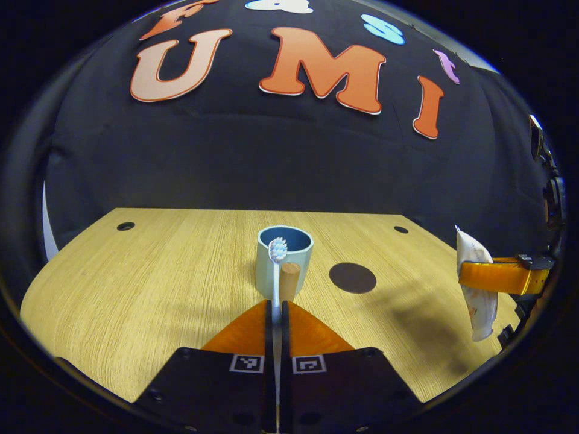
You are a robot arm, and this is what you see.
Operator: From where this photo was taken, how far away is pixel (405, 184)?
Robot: about 22.9 inches
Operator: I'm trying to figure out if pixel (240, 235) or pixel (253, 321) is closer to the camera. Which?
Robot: pixel (253, 321)
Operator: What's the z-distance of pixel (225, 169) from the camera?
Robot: about 20.4 inches
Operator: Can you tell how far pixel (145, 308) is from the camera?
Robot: about 7.4 inches
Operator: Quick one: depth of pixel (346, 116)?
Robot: about 19.6 inches
